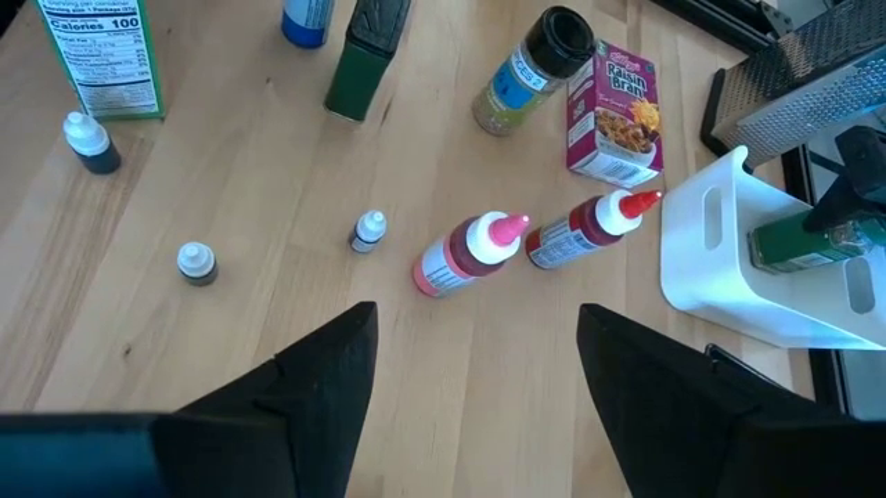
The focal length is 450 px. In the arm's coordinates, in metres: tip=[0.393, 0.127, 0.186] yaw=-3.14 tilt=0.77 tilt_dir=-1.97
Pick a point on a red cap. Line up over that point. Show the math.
Red cap: pixel (634, 205)
Where the gripper would land: (347, 372)
Error right in the image ≈ 0.154 m
Error up in the image ≈ 0.099 m
Image right, in the arm's axes = (cos(yaw), sin(yaw)) = (cos(-3.14), sin(-3.14)) = (-1.000, -0.002)
Image up, in the arm's axes = (-sin(yaw), cos(yaw)) = (0.002, -1.000)
Move = error right × image right + error up × image up = 0.154 × (-1.000, -0.002) + 0.099 × (0.002, -1.000) = (-0.154, -0.099) m
Target = tip + move = (0.393, 0.127) + (-0.154, -0.099) = (0.239, 0.028) m
Distance to move = √((-0.154)² + (-0.099)²) = 0.183 m
Already lined up (within 0.02 m)? 0.183 ≥ 0.02, so no
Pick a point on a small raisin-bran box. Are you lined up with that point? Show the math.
Small raisin-bran box: pixel (613, 145)
Where the gripper would land: (347, 372)
Error right in the image ≈ 0.205 m
Error up in the image ≈ 0.189 m
Image right, in the arm's axes = (cos(yaw), sin(yaw)) = (cos(-3.14), sin(-3.14)) = (-1.000, -0.002)
Image up, in the arm's axes = (-sin(yaw), cos(yaw)) = (0.002, -1.000)
Move = error right × image right + error up × image up = 0.205 × (-1.000, -0.002) + 0.189 × (0.002, -1.000) = (-0.205, -0.189) m
Target = tip + move = (0.393, 0.127) + (-0.205, -0.189) = (0.188, -0.062) m
Distance to move = √((-0.205)² + (-0.189)²) = 0.279 m
Lined up (within 0.02 m)? 0.279 ≥ 0.02, so no
